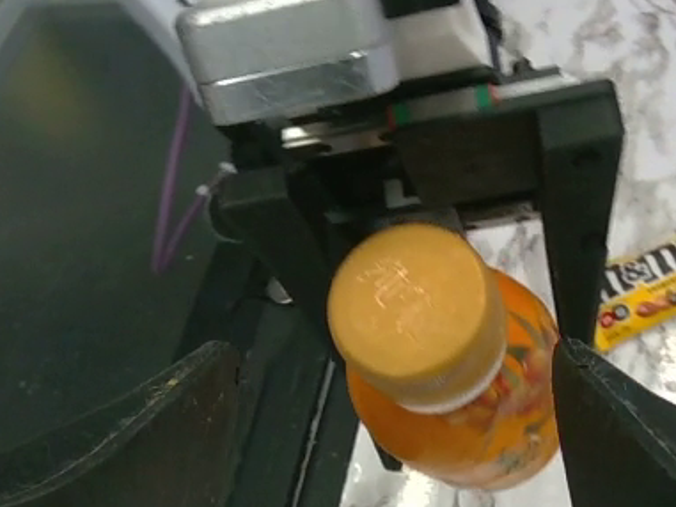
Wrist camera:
For the bottle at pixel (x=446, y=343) to be centred across the width of the image, it must move to the left.
The move from the bottle at pixel (x=446, y=343) to the orange-gold cap at pixel (x=414, y=307) in camera left/right, up/down and forward/back is 0.7 cm to the left, 0.7 cm up and 0.6 cm forward.
